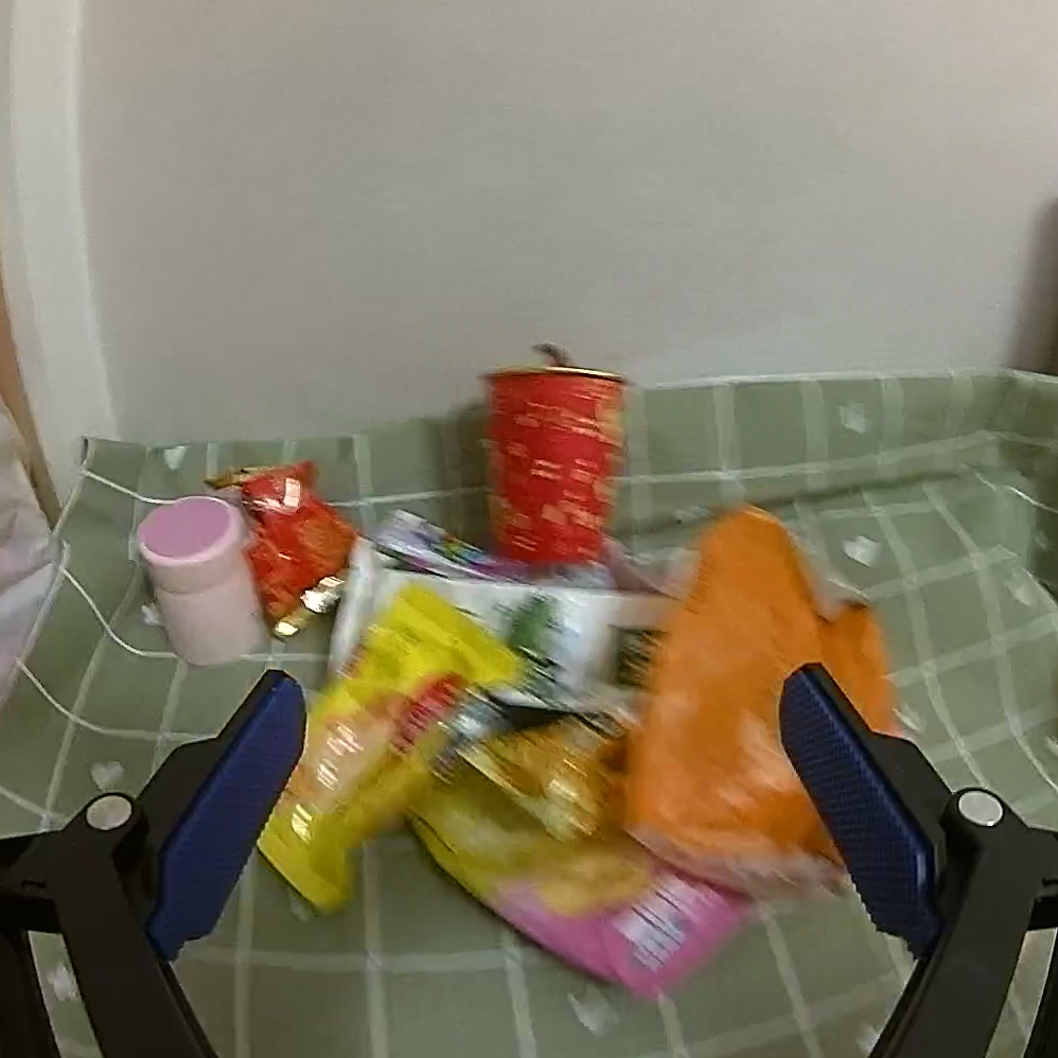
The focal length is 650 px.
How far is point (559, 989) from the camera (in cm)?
17.9
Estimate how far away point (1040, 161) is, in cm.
27.4
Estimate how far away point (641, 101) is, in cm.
25.8
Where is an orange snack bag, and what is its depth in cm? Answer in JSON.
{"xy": [719, 799], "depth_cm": 19.2}
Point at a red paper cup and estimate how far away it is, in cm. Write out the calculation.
Location: (554, 421)
Endpoints: (556, 366), (556, 563)
Span in pixels = 563 - 366 = 197 px
True span ≈ 8.5 cm
Distance = focal length * true span / span in pixels = 650 * 8.5 / 197 = 28.0 cm
